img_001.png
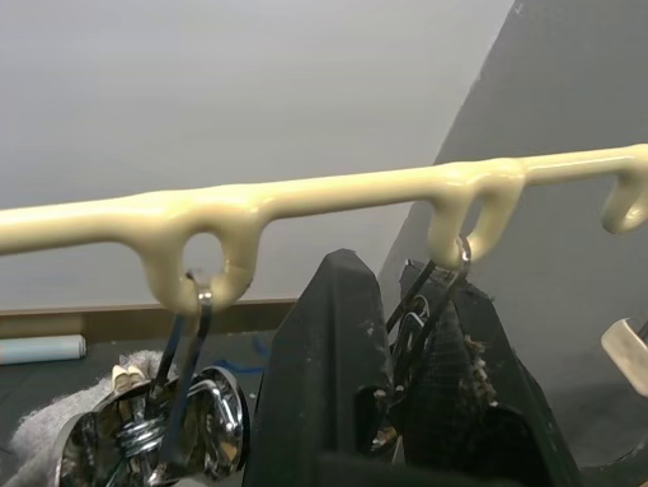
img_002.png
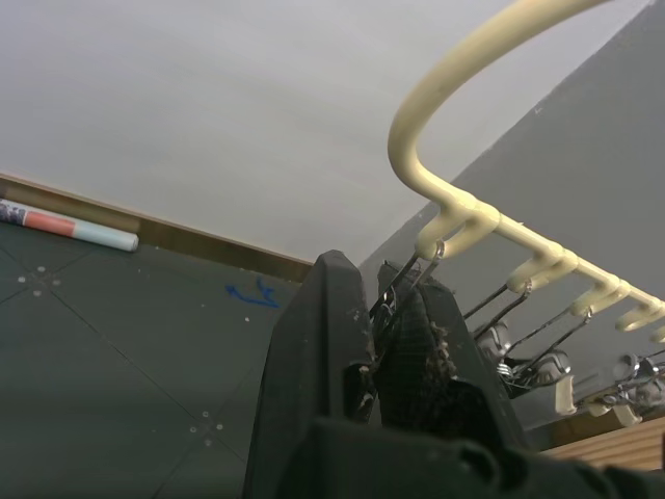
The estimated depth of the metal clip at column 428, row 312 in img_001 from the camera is 80 millimetres.
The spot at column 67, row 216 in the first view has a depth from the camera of 66 millimetres.
